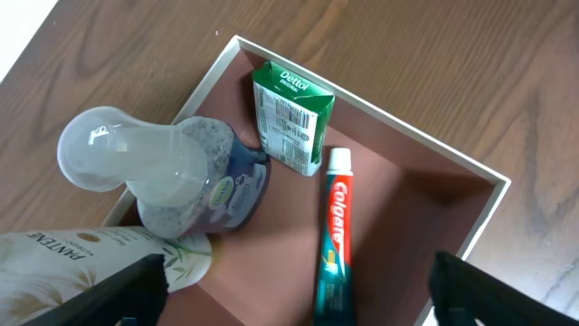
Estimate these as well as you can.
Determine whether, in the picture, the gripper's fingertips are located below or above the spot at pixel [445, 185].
below
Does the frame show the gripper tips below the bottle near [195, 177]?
yes
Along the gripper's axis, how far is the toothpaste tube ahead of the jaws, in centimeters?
8.4 centimetres
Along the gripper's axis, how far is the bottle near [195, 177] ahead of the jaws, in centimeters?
7.1 centimetres
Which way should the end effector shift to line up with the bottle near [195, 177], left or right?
left
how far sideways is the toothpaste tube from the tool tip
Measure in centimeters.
right 3.4 centimetres
